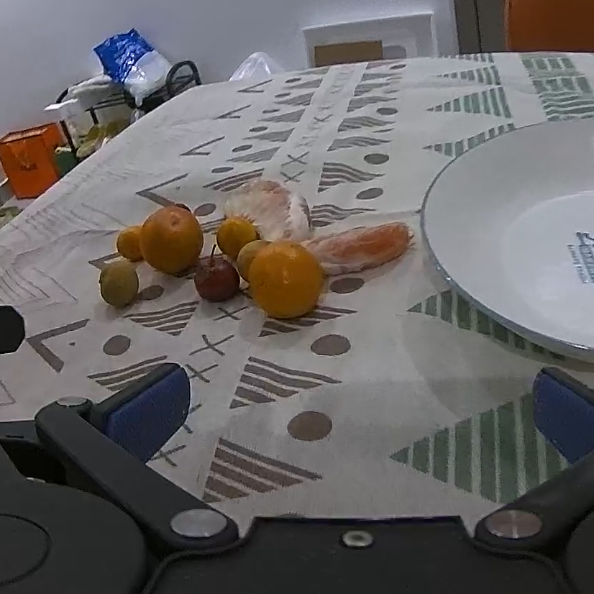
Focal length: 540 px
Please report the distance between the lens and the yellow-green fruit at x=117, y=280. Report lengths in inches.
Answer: 11.8in.
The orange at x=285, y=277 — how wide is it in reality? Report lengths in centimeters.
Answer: 3.9cm.
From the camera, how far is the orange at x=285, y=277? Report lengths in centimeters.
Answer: 26.1cm.
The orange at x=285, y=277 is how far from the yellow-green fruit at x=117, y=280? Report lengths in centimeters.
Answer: 11.6cm.
